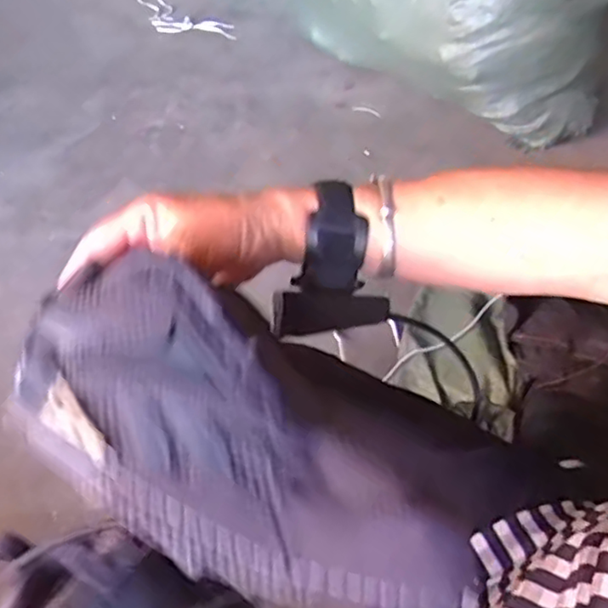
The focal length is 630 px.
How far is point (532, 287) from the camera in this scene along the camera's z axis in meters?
0.383

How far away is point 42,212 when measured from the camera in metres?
1.178

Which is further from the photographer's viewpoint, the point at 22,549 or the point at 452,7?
the point at 452,7

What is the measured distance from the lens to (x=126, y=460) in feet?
0.837

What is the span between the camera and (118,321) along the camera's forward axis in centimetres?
27.6

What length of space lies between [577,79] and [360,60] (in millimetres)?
516

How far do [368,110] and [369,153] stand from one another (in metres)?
0.194

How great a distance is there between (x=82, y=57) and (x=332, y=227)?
147.3 cm

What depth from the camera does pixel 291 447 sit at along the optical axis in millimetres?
267

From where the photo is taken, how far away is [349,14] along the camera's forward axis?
4.511 feet

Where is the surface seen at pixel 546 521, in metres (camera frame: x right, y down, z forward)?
(0.157, 0.137, 0.448)

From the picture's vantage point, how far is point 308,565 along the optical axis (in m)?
0.245

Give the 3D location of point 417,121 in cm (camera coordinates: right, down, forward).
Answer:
(26.9, -44.4, 146.1)

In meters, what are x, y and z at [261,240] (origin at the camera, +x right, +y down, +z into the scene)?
(-0.025, -0.039, 0.364)

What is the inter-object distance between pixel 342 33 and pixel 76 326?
1383mm

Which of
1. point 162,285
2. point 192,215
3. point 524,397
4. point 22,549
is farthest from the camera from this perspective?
point 524,397

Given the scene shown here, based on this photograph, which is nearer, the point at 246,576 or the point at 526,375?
the point at 246,576

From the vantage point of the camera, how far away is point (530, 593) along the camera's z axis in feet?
1.169

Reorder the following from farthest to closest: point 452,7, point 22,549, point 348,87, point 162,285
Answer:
point 348,87
point 452,7
point 22,549
point 162,285

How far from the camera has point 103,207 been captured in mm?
1147

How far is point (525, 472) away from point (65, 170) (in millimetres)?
1127

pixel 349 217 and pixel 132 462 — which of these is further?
pixel 349 217

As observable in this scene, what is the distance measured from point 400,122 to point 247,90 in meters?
0.417
